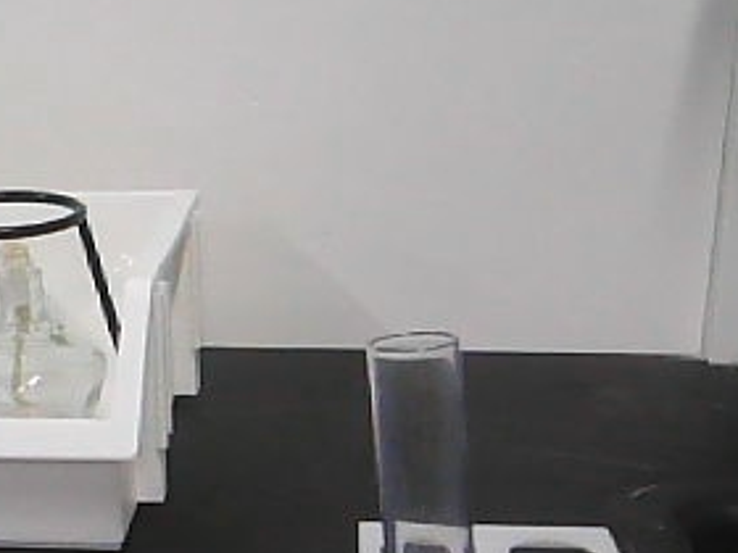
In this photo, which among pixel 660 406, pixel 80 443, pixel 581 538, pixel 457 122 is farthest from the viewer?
pixel 457 122

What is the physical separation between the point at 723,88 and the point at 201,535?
395 millimetres

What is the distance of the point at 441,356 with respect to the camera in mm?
266

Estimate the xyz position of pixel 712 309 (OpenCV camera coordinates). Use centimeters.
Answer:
(19.7, 2.0, 77.7)

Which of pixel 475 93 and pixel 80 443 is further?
pixel 475 93

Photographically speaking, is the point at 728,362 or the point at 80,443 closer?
the point at 80,443

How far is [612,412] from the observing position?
2.300 ft

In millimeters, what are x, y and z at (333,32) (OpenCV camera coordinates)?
(-21, -138, 745)

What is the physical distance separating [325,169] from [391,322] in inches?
4.01

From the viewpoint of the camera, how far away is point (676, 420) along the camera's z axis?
2.265ft

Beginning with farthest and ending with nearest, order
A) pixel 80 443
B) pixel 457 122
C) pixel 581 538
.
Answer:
pixel 457 122 → pixel 80 443 → pixel 581 538

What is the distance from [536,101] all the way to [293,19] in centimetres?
14.5

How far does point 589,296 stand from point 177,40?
11.18 inches

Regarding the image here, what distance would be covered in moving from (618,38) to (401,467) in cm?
52.0

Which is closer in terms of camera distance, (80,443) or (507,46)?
(80,443)

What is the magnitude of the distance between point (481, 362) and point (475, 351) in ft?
0.063

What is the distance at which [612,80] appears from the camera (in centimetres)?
75.1

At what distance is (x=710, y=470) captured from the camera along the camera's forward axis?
631mm

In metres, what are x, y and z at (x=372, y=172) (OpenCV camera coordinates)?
(0.002, -0.061, 0.766)

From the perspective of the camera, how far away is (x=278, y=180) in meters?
0.768

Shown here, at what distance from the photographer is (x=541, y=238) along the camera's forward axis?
0.775 m

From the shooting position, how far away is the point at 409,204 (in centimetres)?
77.1

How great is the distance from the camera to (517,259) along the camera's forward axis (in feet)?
2.556
